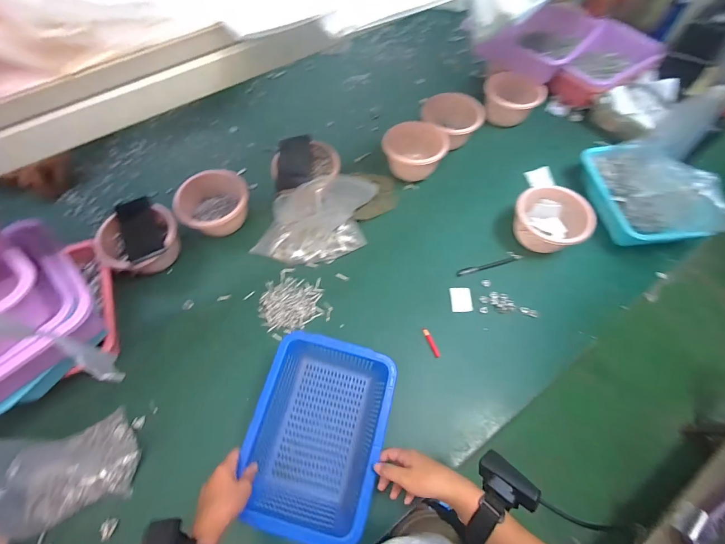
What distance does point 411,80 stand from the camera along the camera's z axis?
3.418 feet

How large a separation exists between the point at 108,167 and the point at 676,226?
51.32 inches

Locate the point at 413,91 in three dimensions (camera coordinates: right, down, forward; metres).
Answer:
(0.161, -0.570, 1.033)

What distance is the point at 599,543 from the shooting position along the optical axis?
104.7cm

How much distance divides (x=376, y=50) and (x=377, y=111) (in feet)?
0.85

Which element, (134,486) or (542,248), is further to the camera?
(542,248)

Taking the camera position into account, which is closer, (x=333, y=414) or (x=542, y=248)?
(x=333, y=414)

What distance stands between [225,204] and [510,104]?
0.77m

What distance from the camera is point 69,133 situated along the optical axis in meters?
0.30

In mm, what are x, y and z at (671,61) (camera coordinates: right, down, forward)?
(942, -643, 999)

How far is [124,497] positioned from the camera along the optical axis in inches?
20.55

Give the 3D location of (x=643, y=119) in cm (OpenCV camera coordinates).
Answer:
(72.1, -39.2, 84.0)

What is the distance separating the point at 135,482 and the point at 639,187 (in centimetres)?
116.6

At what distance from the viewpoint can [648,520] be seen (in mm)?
1059

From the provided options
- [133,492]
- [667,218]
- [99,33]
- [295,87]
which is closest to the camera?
[99,33]

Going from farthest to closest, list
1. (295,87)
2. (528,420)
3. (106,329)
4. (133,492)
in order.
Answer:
(528,420), (295,87), (106,329), (133,492)

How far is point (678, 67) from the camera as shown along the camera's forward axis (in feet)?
3.23

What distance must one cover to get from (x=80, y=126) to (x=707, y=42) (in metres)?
1.45

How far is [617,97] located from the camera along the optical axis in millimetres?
931

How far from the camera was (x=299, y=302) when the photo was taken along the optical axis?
0.68 meters

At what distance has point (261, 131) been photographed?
0.93m

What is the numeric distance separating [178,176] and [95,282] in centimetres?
35.1

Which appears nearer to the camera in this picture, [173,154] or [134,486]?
[134,486]
